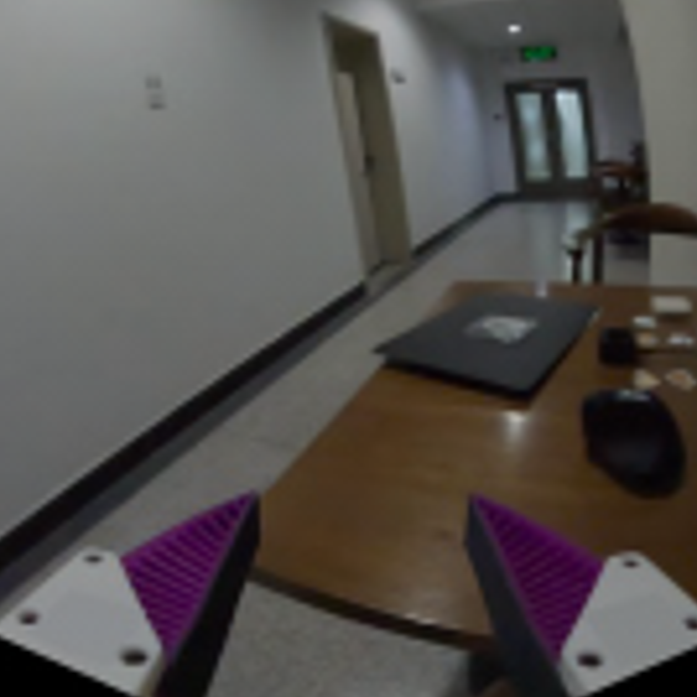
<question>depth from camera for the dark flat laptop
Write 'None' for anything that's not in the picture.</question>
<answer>approximately 0.56 m</answer>
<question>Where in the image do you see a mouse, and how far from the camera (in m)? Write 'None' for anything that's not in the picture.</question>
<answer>x=637, y=434, 0.31 m</answer>
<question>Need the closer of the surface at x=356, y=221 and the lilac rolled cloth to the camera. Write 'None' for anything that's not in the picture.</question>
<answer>None</answer>
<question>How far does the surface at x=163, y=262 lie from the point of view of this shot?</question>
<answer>approximately 1.79 m</answer>
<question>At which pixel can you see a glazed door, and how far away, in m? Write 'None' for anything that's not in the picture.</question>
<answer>x=553, y=132, 5.64 m</answer>
